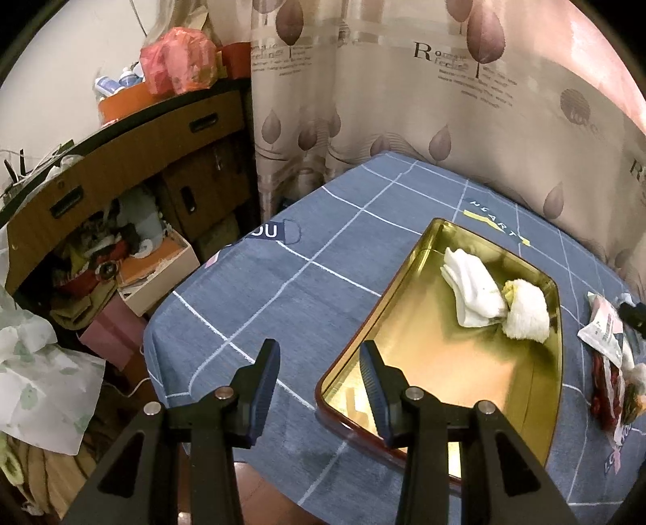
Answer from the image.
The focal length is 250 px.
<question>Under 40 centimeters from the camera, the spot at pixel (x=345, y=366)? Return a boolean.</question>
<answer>true</answer>
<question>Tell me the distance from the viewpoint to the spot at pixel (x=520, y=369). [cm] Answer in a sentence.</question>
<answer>In this image, the depth of the spot at pixel (x=520, y=369) is roughly 16.9 centimeters.</answer>
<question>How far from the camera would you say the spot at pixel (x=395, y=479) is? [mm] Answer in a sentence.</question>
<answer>From where the picture was taken, the spot at pixel (x=395, y=479) is about 123 millimeters away.</answer>
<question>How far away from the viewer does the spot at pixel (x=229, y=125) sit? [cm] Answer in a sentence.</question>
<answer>Measured from the camera, the spot at pixel (x=229, y=125) is 60.0 centimeters away.</answer>
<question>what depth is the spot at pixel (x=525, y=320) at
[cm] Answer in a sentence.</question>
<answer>From where the picture was taken, the spot at pixel (x=525, y=320) is about 17.2 centimeters away.</answer>
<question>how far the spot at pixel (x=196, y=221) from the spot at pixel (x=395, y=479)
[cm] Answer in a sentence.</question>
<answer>The straight-line distance between the spot at pixel (x=196, y=221) and the spot at pixel (x=395, y=479) is 81.4 centimeters.</answer>
